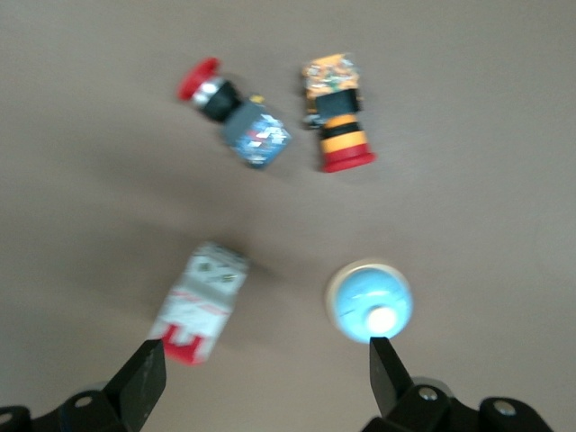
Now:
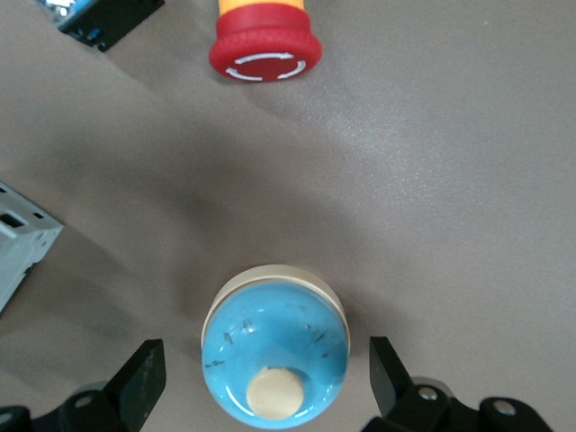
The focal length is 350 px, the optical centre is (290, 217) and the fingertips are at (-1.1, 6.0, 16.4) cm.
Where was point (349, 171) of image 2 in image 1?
[396, 205]
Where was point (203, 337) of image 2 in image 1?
[333, 301]
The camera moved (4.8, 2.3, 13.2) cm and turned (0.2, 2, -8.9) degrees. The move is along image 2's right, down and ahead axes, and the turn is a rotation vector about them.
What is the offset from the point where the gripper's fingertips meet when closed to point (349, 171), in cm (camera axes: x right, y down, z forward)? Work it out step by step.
Same point in image 1: (396, 205)
Lens distortion: small
Corrected for the turn = (396, 205) rotated by (-0.2, -2, 8.9) degrees = (383, 222)
Disparity in y = 222 - 171 = 51 px
Pixels from centre = 222 - 217 = 5 px
Depth = (focal length × move down - pixels from centre × move ahead) / disparity = (350 × 2.3 - 5 × 13.2) / 51 = (805 - 66) / 51 = 739 / 51 = 14.5 cm
Right of the camera = (x - centre x) × depth / focal length = (349 - 290) × 14.5 / 350 = 2.4 cm
Down from the camera = (y - centre y) × depth / focal length = (171 - 217) × 14.5 / 350 = -1.9 cm
Offset = (right, down, depth) - fingertips = (2.4, -1.9, 14.5) - (-1.1, 6.0, 16.4) = (3.5, -7.9, -1.9) cm
Is that point where the fingertips would close? no
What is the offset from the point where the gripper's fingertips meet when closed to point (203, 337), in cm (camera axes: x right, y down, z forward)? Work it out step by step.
Same point in image 1: (333, 301)
Lens distortion: small
Corrected for the turn = (333, 301) rotated by (-0.2, -2, 8.9) degrees = (307, 307)
Disparity in x = 307 - 203 = 104 px
Pixels from centre = 307 - 290 = 17 px
Depth = (focal length × move right - pixels from centre × move ahead) / disparity = (350 × 4.8 - 17 × 13.2) / 104 = (1680 - 224.4) / 104 = 1455.6 / 104 = 14.0 cm
Right of the camera = (x - centre x) × depth / focal length = (203 - 290) × 14.0 / 350 = -3.5 cm
Down from the camera = (y - centre y) × depth / focal length = (337 - 217) × 14.0 / 350 = 4.8 cm
Offset = (right, down, depth) - fingertips = (-3.5, 4.8, 14.0) - (-1.1, 6.0, 16.4) = (-2.4, -1.2, -2.4) cm
Is that point where the fingertips would close? maybe
